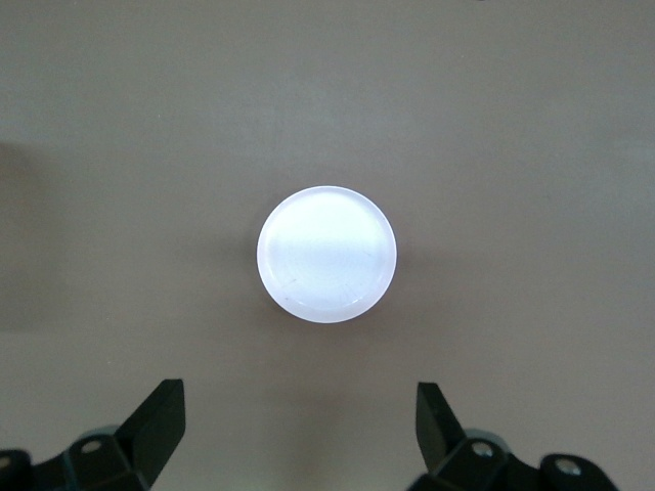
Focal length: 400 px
Question: How far does the camera sit from the spot at (156, 217)?
1. 83.8 cm
2. 53.2 cm
Answer: 2. 53.2 cm

Question: What's the range from the camera to the spot at (432, 83)?
1. 51.2 cm
2. 9.5 cm
3. 16.6 cm
4. 29.2 cm
Answer: 1. 51.2 cm

Question: Range to the spot at (192, 450)?
1. 123.4 cm
2. 58.6 cm
3. 27.8 cm
Answer: 2. 58.6 cm

Question: From where the camera is, is the spot at (339, 457) the more distant one compared to the spot at (267, 32)?
1. Yes
2. No
Answer: 1. Yes

Question: Let me know the depth of the spot at (333, 304).
1. 55.4 cm
2. 97.1 cm
Answer: 1. 55.4 cm

Question: The spot at (156, 217) to the spot at (432, 83), how far?
1. 40.6 cm
2. 23.1 cm
Answer: 1. 40.6 cm

